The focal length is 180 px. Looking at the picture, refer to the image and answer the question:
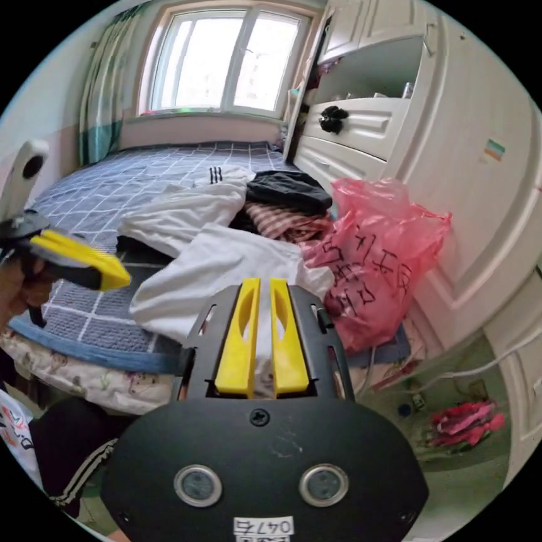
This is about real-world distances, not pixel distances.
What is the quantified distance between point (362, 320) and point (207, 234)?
0.299m

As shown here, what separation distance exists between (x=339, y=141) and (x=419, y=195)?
480mm

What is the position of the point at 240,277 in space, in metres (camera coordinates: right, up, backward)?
(-0.043, -0.008, -0.242)

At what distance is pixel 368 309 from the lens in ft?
0.865

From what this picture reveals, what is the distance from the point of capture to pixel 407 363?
0.279 meters

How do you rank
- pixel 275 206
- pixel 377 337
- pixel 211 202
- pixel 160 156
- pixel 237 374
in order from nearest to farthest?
pixel 237 374
pixel 377 337
pixel 211 202
pixel 275 206
pixel 160 156

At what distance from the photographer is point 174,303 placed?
8.34 inches

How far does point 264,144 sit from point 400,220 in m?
1.677

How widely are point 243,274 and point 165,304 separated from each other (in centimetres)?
11.6

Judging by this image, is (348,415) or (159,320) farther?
(159,320)

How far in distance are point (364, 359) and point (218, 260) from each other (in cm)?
30.8

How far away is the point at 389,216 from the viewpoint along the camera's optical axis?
241 millimetres

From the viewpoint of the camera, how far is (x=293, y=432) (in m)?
0.037

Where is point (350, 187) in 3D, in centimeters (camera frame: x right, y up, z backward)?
(14.9, 15.9, -29.6)

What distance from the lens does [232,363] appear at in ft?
0.209

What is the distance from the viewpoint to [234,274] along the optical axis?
244 millimetres

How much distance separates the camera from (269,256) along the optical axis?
272 mm

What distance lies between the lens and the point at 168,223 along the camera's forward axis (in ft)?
1.051

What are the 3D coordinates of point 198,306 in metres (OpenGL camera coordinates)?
(-0.095, -0.046, -0.217)

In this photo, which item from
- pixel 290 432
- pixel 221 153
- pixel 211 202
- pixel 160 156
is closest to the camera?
pixel 290 432

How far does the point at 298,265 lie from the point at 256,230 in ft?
0.683

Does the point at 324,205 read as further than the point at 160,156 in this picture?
No

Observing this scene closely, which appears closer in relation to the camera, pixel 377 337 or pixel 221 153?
pixel 377 337
